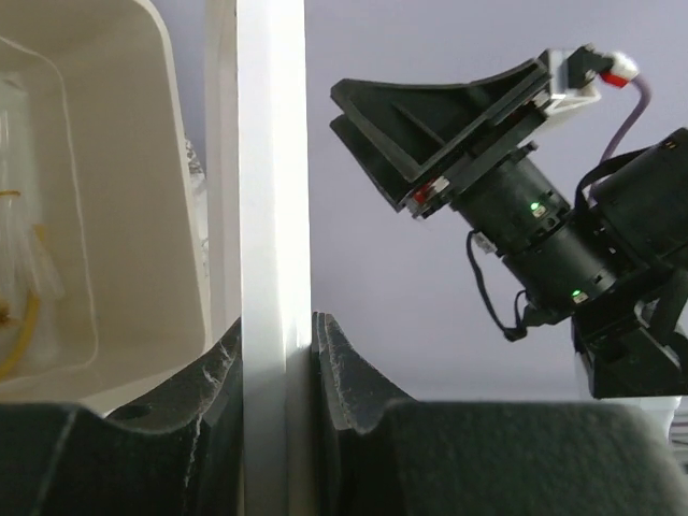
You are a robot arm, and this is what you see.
(1) Distance between the surface at column 61, row 292 and the surface at column 297, row 26 please
Solution: Around 36.9 cm
(2) What's the depth to the surface at column 61, row 292?
Solution: Around 38.7 cm
(3) What's the camera's distance to the surface at column 463, row 331?
Solution: Around 72.0 cm
(4) The surface at column 77, row 359 or the surface at column 529, row 197, farther from camera?
Solution: The surface at column 77, row 359
(5) I'd like to know the distance between the surface at column 529, row 197 and the surface at column 583, row 120.
Solution: Around 34.6 cm
(6) i need the depth for the surface at column 583, row 120
Solution: Around 56.7 cm
